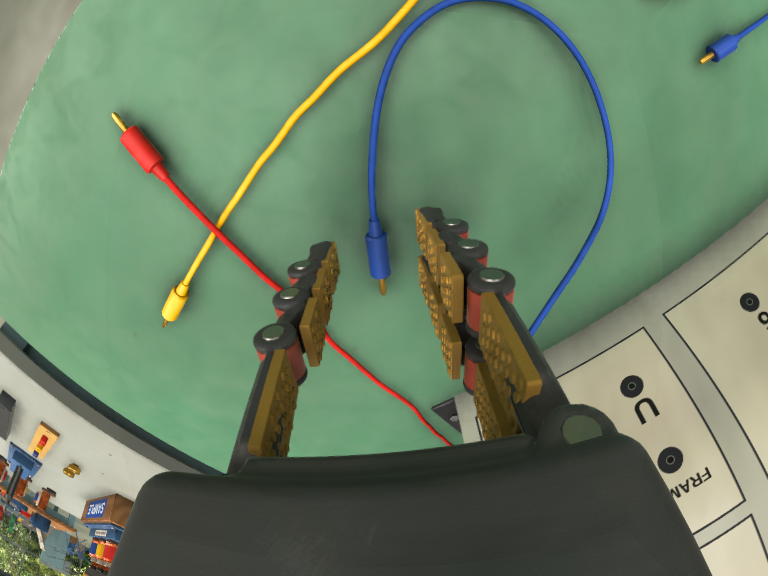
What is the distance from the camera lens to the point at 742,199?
0.633 feet

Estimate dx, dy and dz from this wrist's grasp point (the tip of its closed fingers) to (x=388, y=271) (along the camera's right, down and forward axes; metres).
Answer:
(0.005, -0.001, 0.041)

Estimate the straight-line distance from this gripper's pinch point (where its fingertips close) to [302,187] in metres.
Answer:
0.065

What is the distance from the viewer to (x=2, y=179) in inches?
5.82

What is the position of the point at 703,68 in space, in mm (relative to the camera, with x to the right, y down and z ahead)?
(213, -146, 134)

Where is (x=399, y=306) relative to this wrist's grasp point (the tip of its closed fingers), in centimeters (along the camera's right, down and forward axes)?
(1.3, 2.2, 7.2)

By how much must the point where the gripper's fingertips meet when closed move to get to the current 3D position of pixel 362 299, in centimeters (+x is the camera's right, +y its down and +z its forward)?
(-1.2, 1.7, 6.6)

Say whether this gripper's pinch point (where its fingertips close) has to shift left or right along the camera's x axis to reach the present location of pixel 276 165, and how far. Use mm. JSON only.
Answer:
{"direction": "left", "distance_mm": 55}

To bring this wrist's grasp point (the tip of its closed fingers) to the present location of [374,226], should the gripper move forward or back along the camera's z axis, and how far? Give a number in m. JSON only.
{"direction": "forward", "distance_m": 0.024}

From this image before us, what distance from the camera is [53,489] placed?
2.097ft

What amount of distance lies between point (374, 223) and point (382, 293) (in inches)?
1.95

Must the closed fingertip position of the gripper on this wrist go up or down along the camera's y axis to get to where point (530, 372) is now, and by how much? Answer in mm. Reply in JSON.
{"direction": "down", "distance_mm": 27}

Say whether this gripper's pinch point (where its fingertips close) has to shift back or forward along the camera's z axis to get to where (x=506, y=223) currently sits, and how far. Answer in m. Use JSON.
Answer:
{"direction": "forward", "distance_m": 0.037}

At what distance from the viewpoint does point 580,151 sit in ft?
0.582

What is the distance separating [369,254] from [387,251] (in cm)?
1.0

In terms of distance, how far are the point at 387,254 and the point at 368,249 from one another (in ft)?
0.038

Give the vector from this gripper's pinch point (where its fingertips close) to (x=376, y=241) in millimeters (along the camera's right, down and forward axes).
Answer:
(-2, -16, 26)

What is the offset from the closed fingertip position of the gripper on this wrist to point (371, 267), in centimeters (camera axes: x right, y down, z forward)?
(-0.5, -0.3, 3.9)

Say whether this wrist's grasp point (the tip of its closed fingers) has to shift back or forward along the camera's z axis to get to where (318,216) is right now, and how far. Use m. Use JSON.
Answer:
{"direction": "forward", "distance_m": 0.028}

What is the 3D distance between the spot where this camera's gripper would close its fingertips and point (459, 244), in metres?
0.053
